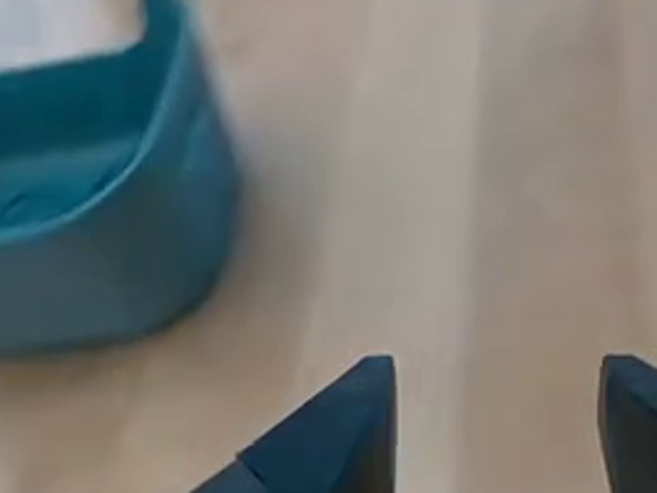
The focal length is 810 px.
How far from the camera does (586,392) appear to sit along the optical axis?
0.626ft

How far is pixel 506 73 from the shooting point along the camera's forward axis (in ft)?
0.896

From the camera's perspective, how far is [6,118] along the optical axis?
0.984ft

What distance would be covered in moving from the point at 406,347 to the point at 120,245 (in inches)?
3.07

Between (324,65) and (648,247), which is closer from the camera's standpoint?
(648,247)

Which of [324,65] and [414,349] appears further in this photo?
[324,65]

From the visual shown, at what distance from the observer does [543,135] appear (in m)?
0.249

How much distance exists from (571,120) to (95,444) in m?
0.170

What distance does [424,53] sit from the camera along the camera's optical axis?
293mm

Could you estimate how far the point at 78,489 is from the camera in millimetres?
220

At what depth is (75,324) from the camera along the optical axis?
0.236 metres

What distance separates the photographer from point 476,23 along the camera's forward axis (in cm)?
29.5

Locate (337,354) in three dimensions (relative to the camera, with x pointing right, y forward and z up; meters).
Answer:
(0.003, 0.221, -0.030)

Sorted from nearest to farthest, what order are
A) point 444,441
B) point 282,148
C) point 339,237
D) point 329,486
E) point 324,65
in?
point 329,486 < point 444,441 < point 339,237 < point 282,148 < point 324,65

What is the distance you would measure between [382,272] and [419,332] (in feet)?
0.081

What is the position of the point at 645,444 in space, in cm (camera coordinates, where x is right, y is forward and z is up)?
(3.6, 8.8, -2.3)

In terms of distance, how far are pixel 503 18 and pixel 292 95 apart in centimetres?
8.3

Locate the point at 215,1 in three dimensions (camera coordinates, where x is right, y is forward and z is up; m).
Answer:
(-0.047, 0.358, 0.105)

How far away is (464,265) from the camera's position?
0.746 ft

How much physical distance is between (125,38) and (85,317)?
0.169 metres

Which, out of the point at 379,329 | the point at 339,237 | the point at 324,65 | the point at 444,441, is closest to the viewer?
the point at 444,441

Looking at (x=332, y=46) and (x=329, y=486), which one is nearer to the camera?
(x=329, y=486)
